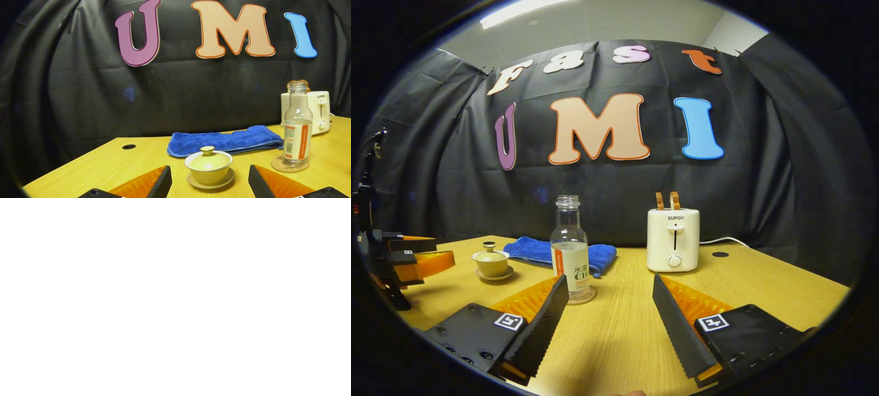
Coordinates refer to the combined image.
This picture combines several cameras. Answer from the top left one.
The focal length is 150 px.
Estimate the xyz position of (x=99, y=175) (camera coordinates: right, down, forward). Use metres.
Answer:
(-0.193, 0.195, 0.274)

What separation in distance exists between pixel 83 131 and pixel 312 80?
44.17 inches

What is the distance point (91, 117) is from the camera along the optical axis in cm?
62.6

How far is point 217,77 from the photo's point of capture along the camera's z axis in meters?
0.54

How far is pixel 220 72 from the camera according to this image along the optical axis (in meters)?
0.54

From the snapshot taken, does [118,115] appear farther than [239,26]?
Yes

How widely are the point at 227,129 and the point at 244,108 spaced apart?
0.402 feet

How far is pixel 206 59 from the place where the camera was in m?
0.54

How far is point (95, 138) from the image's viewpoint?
0.63m

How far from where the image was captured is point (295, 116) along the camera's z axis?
0.21 meters

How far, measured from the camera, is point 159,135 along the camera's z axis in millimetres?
623

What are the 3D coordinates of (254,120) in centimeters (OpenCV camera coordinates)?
(32.2, 10.4, 54.1)

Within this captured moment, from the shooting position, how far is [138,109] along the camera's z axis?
62.0cm

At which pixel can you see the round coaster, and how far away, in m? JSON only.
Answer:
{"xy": [279, 165], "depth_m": 0.223}

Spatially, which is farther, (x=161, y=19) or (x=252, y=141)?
(x=161, y=19)

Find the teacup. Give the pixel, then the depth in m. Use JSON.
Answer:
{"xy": [208, 170], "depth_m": 0.201}

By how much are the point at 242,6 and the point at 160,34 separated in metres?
0.39

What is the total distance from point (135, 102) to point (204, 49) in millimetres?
369
